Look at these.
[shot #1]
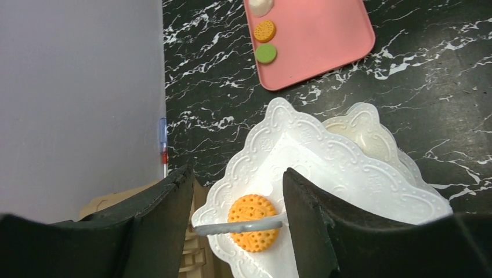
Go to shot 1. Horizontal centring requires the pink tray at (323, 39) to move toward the left.
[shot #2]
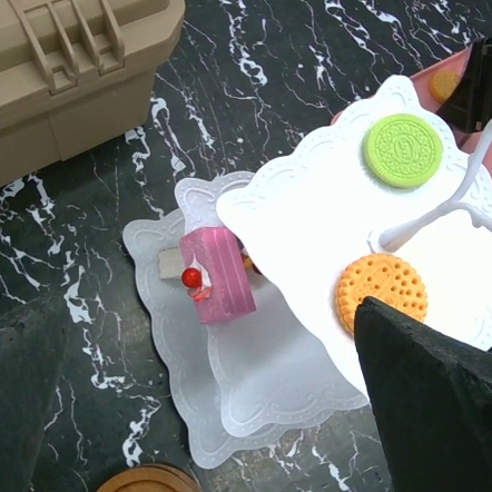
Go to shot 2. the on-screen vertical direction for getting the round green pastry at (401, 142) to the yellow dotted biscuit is down
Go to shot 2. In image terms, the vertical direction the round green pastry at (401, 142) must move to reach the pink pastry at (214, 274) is down.
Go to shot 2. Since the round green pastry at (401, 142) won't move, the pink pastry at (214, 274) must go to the right in the image to meet it.
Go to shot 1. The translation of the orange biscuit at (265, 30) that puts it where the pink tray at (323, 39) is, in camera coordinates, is 106 mm to the right, 41 mm down and 55 mm back.
